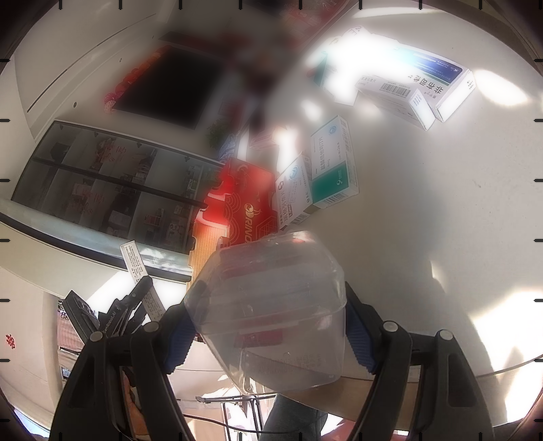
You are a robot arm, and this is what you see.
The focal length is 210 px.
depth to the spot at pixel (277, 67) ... 2498 mm
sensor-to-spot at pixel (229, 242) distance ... 264 mm
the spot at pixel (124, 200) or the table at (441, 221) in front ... the table at (441, 221)
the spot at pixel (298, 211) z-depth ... 258 mm
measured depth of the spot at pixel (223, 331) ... 83 mm
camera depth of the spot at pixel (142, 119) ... 1666 mm
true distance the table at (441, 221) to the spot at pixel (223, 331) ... 159 mm
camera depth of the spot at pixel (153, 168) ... 1497 mm
